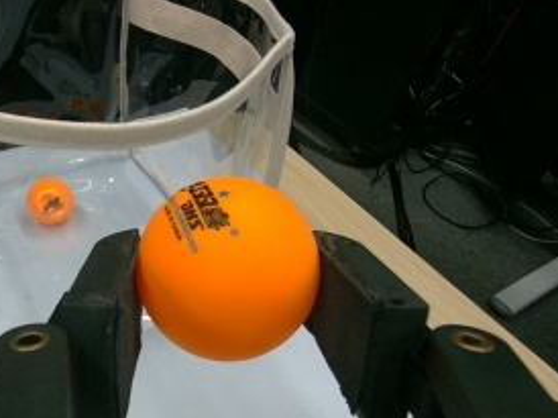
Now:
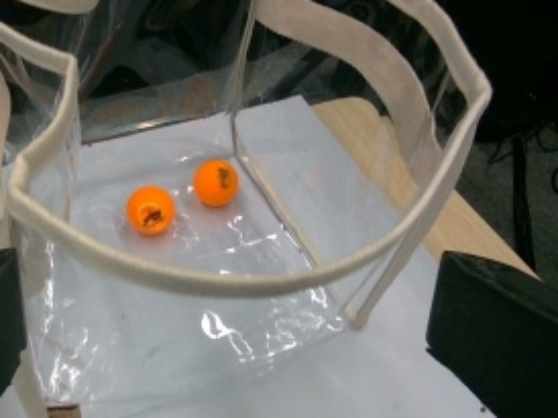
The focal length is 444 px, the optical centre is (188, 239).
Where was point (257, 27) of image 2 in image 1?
[131, 29]
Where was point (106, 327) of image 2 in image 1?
[10, 306]
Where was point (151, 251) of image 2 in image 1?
[52, 239]
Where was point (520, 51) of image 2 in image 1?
[379, 90]
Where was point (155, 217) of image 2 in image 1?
[55, 204]
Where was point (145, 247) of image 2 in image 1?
[47, 236]
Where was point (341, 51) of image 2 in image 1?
[198, 42]
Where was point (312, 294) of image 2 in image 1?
hidden
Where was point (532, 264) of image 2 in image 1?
hidden
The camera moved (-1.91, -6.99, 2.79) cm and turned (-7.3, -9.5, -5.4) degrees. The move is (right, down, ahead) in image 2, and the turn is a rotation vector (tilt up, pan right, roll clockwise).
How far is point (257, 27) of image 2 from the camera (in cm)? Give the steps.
Match in image 1: (131, 29)
Lens distortion: small
With the camera's turn undone = (131, 29) rotated by (7.3, 9.5, 5.4) degrees = (228, -45)
Disparity in y = -45 - 27 = -72 px
Pixels from centre = -45 - 239 = -284 px
Depth = (focal length × move down - pixels from centre × move ahead) / disparity = (444 × (-6.99) - (-284) × 2.79) / (-72) = (-3103.56 - (-792.36)) / (-72) = -2311.2 / (-72) = 32.1 cm
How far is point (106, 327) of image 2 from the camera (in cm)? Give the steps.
Match in image 1: (10, 306)
Lens distortion: small
With the camera's turn undone = (10, 306) rotated by (7.3, 9.5, 5.4) degrees = (89, 234)
Disparity in y = 234 - 327 = -93 px
Pixels from centre = 234 - 239 = -5 px
Depth = (focal length × move down - pixels from centre × move ahead) / disparity = (444 × (-6.99) - (-5) × 2.79) / (-93) = (-3103.56 - (-13.95)) / (-93) = -3089.61 / (-93) = 33.2 cm
